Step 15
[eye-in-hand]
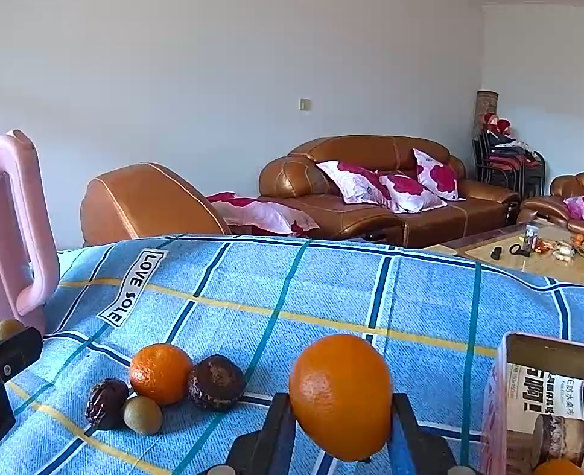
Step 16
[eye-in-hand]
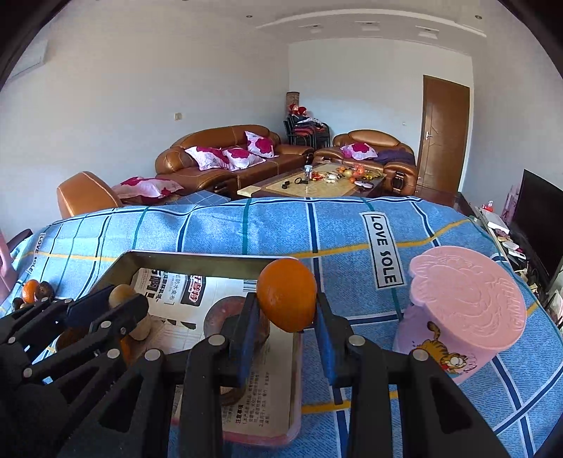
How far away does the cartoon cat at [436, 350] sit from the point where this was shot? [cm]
9.6 centimetres
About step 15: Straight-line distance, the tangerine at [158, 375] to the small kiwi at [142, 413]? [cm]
2.9 centimetres
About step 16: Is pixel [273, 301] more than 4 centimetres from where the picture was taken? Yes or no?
yes
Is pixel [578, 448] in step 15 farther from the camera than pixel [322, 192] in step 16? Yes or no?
no
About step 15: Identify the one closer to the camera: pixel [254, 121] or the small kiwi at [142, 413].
the small kiwi at [142, 413]
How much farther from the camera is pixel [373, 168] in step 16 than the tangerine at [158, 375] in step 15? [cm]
241.6 centimetres
